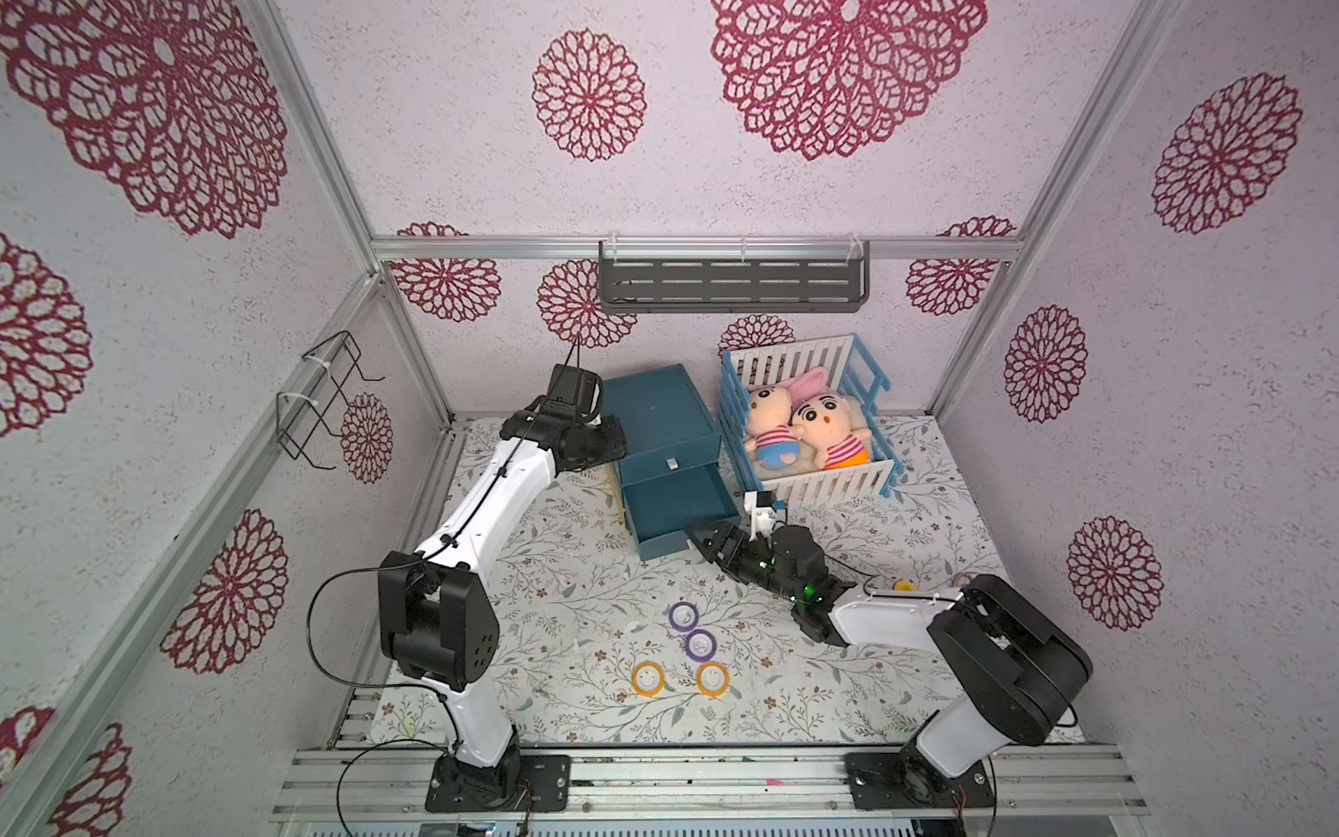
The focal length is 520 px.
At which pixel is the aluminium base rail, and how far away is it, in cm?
(782, 782), 76.9 cm
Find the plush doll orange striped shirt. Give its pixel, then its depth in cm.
(824, 422), 102.6 cm
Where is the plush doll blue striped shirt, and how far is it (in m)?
(779, 449), 1.034 m
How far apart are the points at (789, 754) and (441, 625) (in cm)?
58.4
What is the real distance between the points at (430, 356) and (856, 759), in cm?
112.4
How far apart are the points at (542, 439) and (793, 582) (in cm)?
38.6
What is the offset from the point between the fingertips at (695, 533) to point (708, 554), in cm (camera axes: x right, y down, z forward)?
1.5, 1.9, -9.2
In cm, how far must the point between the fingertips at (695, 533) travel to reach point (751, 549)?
11.5
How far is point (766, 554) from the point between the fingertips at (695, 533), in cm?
13.8
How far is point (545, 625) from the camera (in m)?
0.913
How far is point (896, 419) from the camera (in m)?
1.237
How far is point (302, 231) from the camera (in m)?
0.798
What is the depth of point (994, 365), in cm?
107.8
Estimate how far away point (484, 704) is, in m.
0.585
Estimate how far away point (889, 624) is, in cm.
58.5
